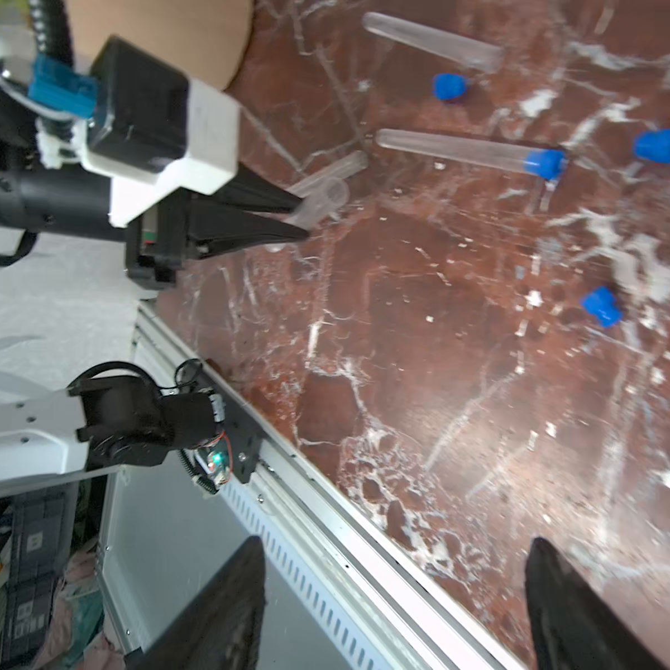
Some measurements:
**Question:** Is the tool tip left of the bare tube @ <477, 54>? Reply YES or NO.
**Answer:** YES

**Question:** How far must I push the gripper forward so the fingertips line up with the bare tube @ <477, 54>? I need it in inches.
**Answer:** Looks like 10.9in.

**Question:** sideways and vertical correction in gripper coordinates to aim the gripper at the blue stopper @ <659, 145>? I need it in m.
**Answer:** Go 0.142m to the right and 0.084m up.

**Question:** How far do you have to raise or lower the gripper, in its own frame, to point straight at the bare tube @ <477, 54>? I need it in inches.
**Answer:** Move the gripper 5.5in up.

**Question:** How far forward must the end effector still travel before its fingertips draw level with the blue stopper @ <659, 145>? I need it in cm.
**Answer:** It's 16.3cm.

